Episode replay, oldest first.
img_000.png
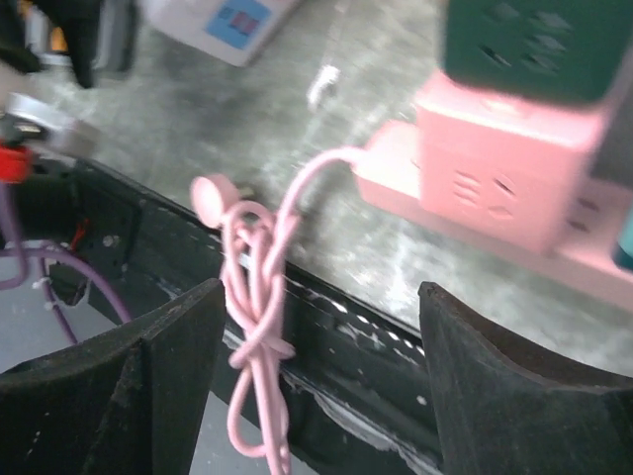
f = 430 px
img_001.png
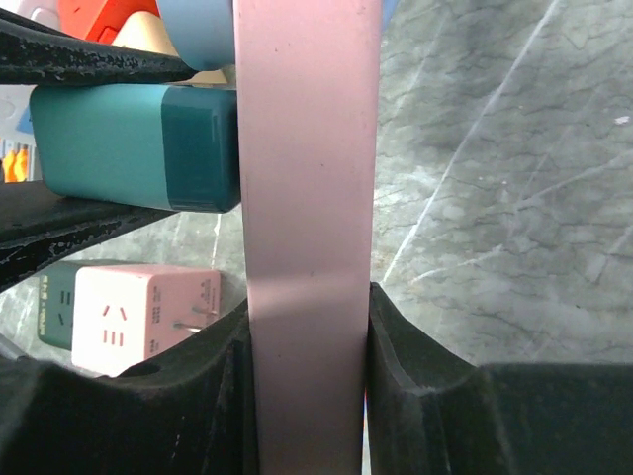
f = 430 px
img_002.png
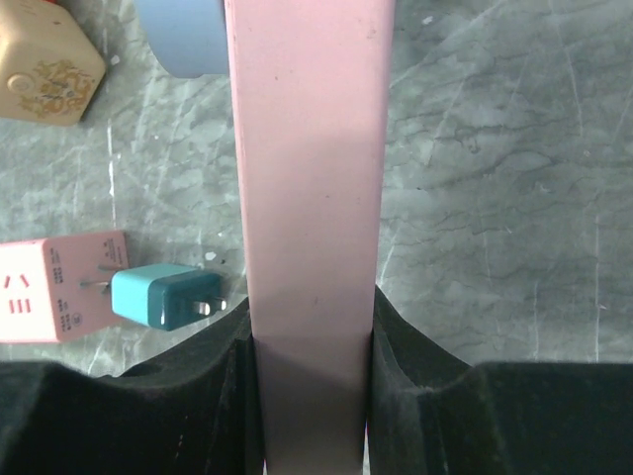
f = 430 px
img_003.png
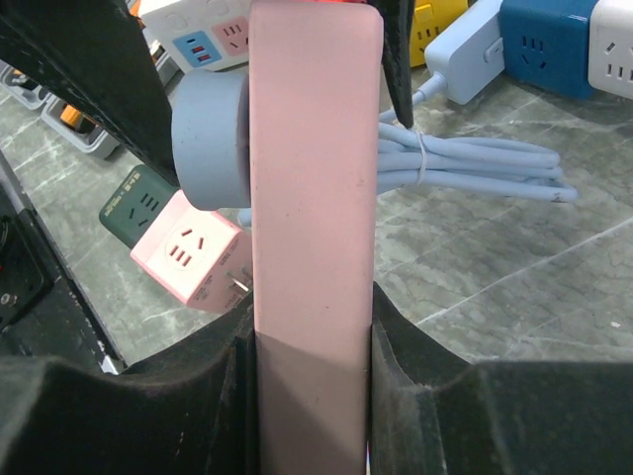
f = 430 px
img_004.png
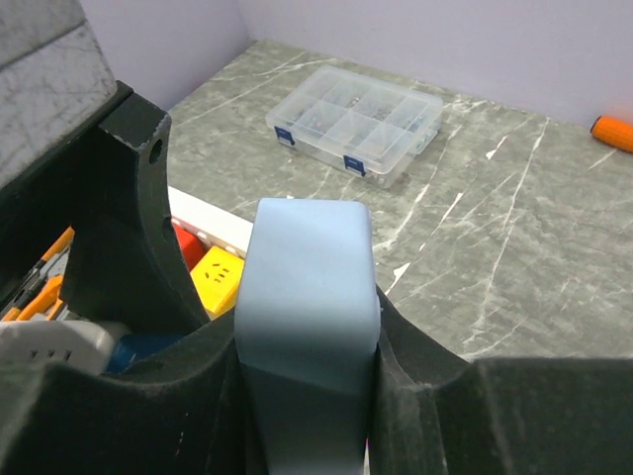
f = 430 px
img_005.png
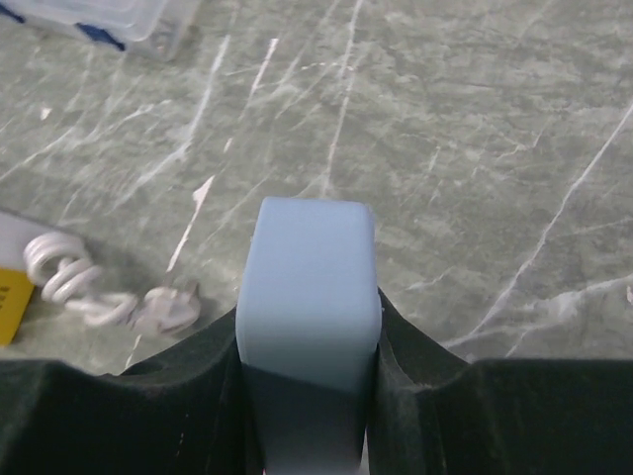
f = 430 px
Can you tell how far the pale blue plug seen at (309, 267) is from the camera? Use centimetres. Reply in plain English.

The distance between the lens and the pale blue plug seen at (309, 267) is 9.7 cm.

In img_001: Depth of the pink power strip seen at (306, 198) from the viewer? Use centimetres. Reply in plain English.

The pink power strip seen at (306, 198) appears at a camera distance of 8.6 cm.

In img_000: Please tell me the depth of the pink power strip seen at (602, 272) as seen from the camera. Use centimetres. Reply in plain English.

The pink power strip seen at (602, 272) is at a depth of 16.5 cm.

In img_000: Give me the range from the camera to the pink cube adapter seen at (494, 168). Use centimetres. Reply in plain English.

Seen from the camera, the pink cube adapter seen at (494, 168) lies at a depth of 15.1 cm.

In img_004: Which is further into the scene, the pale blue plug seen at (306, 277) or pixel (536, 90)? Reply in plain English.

As for the pale blue plug seen at (306, 277) and pixel (536, 90), the farther away is pixel (536, 90).

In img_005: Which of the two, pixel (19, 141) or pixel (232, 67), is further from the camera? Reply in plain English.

Of the two, pixel (19, 141) and pixel (232, 67), the farther is pixel (19, 141).

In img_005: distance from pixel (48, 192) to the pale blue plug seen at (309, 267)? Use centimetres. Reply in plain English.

The actual distance between pixel (48, 192) and the pale blue plug seen at (309, 267) is close to 32.6 cm.

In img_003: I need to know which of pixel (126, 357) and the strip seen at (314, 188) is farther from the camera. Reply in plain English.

Measured from the camera, the farther of pixel (126, 357) and the strip seen at (314, 188) is pixel (126, 357).

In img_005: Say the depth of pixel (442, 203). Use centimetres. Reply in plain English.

Pixel (442, 203) has a depth from the camera of 24.7 cm.

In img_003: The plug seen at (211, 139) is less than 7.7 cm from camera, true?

no

